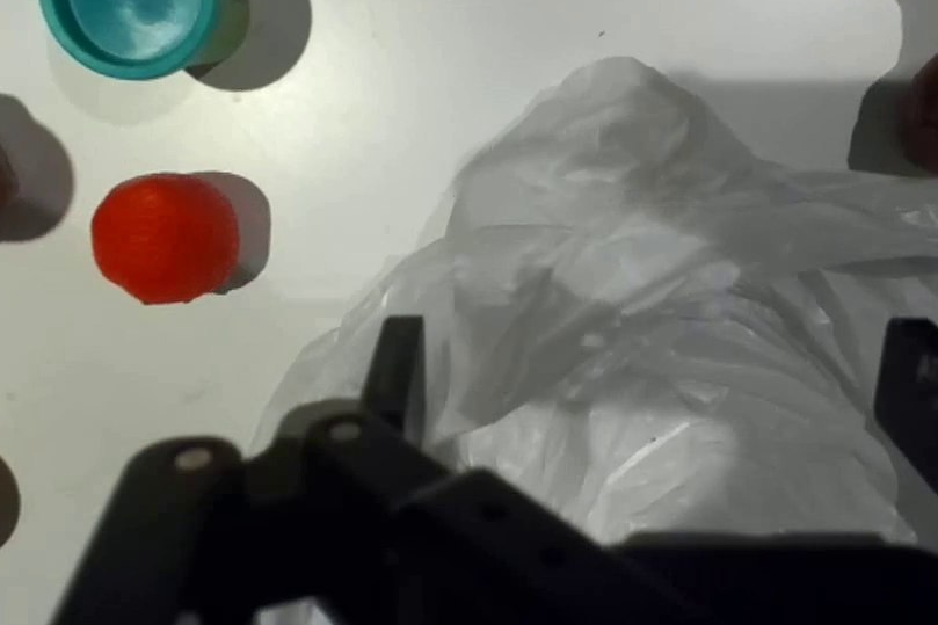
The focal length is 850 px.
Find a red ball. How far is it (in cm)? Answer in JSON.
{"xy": [164, 226], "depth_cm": 26.6}
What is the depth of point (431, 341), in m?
0.230
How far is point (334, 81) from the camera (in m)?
0.296
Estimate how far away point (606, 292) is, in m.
0.233
